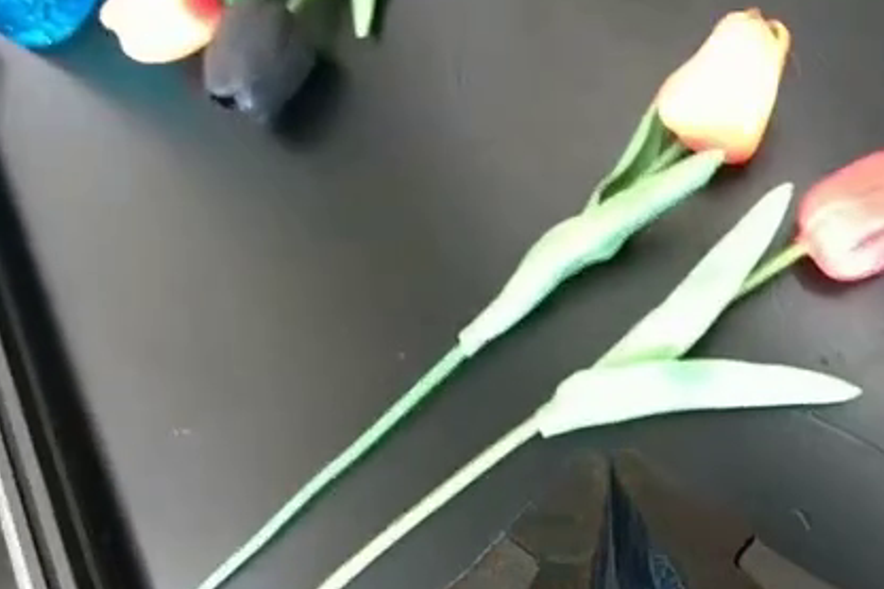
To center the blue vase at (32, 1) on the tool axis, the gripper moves 232 millimetres left and 99 millimetres up.
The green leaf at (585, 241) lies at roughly 222 millimetres from the camera.
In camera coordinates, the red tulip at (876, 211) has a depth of 192 millimetres.
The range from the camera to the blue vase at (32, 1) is 293 millimetres.
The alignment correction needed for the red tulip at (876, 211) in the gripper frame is 82 millimetres right and 28 millimetres up.
